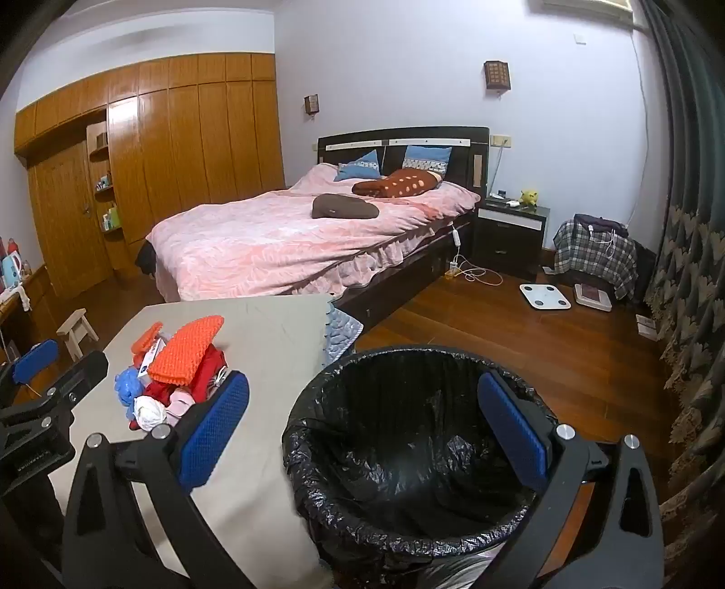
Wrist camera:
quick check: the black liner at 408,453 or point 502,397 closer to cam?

point 502,397

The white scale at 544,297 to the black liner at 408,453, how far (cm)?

145.7

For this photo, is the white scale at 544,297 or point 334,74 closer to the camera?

white scale at 544,297

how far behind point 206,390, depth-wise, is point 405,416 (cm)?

7.6

